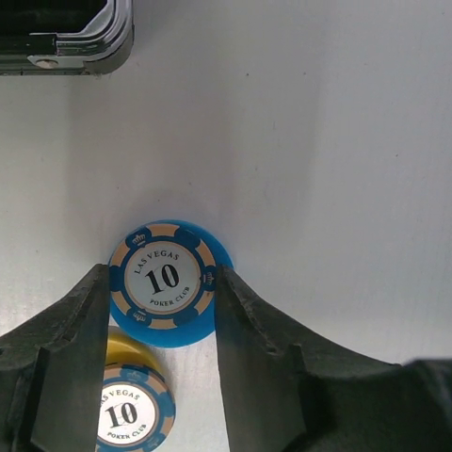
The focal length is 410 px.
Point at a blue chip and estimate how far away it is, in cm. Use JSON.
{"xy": [169, 256], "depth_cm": 14.5}
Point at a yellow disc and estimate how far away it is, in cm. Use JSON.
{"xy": [127, 352], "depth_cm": 15.8}
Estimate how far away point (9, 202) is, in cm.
15.1
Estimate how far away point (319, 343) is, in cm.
7.9
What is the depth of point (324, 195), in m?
0.15
